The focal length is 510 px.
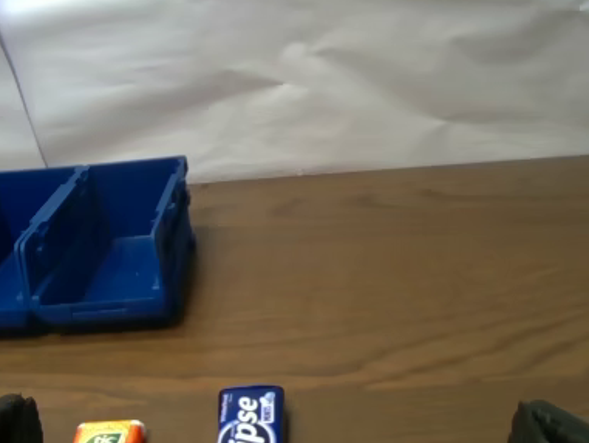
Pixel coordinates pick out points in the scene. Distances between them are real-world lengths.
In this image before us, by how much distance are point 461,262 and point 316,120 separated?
24.0 cm

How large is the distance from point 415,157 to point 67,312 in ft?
1.406

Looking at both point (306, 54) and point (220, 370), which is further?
point (306, 54)

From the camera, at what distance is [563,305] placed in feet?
1.247

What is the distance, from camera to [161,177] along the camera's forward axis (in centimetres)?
48.1

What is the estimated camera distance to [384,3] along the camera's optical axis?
522 mm

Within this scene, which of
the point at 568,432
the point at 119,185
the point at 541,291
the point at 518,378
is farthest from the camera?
the point at 119,185

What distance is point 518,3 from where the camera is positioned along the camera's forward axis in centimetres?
53.6

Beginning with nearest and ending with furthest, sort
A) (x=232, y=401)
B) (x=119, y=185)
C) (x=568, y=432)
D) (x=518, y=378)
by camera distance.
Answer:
(x=568, y=432) < (x=232, y=401) < (x=518, y=378) < (x=119, y=185)

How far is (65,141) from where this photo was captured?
22.29 inches

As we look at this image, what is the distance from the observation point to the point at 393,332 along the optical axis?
1.201 ft

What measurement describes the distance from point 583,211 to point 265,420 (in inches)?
15.66

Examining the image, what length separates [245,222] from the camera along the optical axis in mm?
530

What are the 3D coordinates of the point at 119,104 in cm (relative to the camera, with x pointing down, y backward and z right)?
(-12.6, -54.7, -18.9)

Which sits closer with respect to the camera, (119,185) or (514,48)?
(119,185)

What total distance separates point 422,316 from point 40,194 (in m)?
0.370

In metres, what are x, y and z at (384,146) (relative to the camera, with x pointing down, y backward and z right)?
(-0.088, -0.608, 0.106)

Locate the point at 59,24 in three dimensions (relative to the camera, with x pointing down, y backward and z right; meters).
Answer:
(-0.196, -0.504, -0.234)

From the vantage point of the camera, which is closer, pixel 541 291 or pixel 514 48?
pixel 541 291

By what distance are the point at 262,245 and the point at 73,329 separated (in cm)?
18.4

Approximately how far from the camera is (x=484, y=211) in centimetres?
51.9

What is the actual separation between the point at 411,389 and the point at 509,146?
405 mm

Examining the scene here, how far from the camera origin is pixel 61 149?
57.2cm
